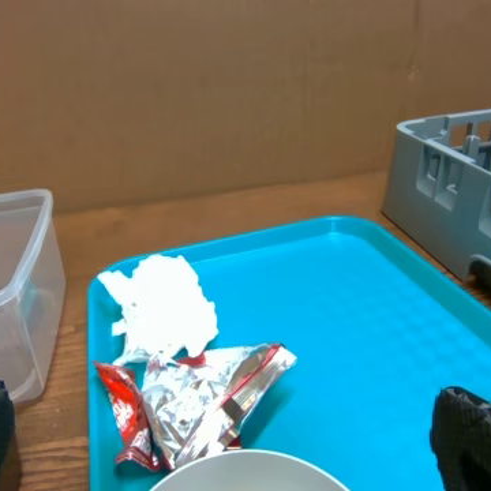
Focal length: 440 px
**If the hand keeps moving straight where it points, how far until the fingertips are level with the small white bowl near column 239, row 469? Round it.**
0.08 m

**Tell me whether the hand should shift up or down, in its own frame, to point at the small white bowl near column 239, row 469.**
down

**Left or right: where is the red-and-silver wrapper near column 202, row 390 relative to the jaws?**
left

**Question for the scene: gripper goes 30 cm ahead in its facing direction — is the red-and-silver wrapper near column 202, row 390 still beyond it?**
no

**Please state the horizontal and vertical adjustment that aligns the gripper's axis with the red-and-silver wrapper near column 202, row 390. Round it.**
left: 0.01 m and down: 0.13 m

